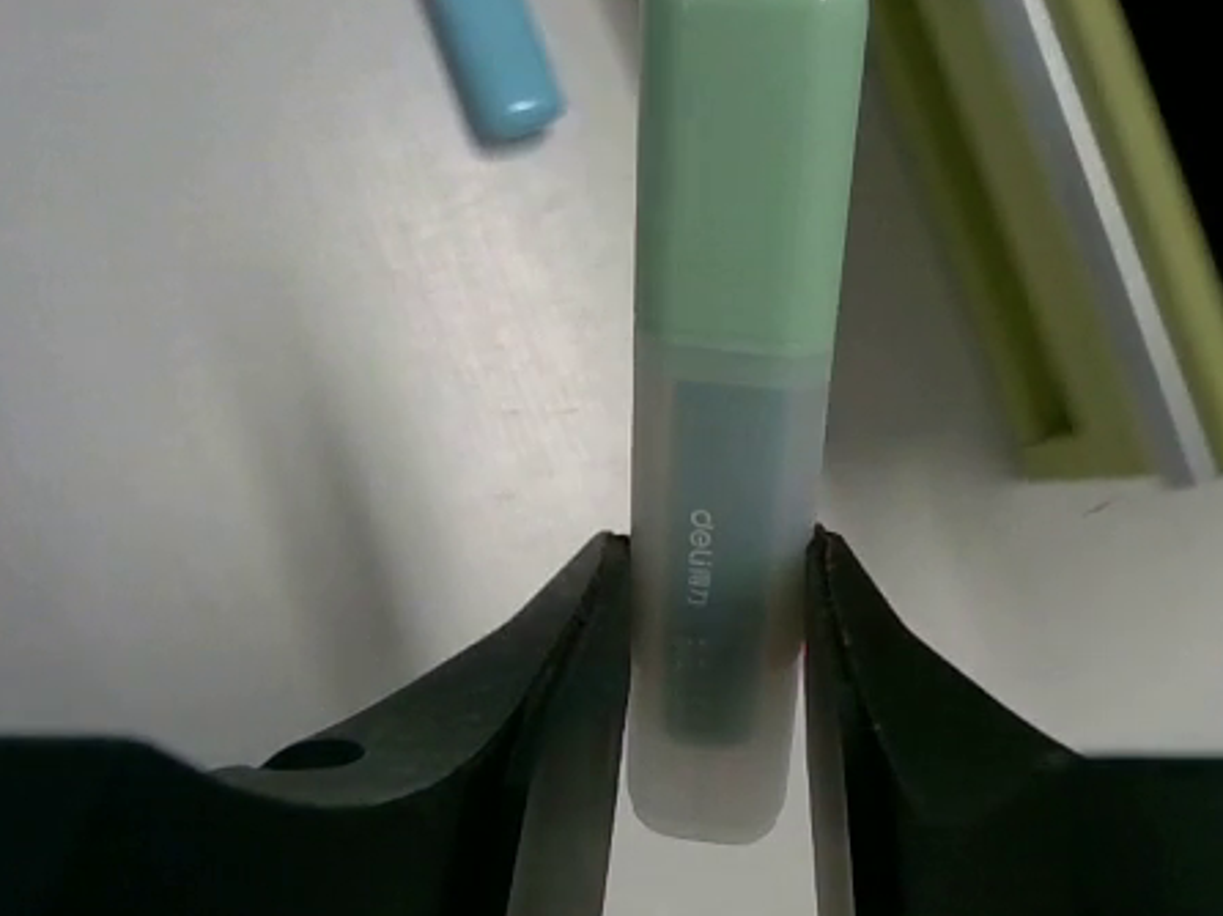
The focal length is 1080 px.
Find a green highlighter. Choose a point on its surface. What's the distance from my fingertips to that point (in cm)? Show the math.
Where the fingertips would meet: pixel (720, 561), depth: about 14.9 cm
Green highlighter: pixel (744, 316), depth: about 12.2 cm
Forward = object depth - fingertip depth = 12.2 - 14.9 = -2.7 cm
Right of the fingertips: about 0.4 cm
Down from the fingertips: about -3.1 cm
Total distance = sqrt(forward^2 + right^2 + down^2) = sqrt((-2.7)^2 + 0.4^2 + (-3.1)^2) = 4.1 cm
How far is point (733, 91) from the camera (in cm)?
11.4
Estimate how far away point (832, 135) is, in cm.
11.7
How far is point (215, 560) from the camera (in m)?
0.276
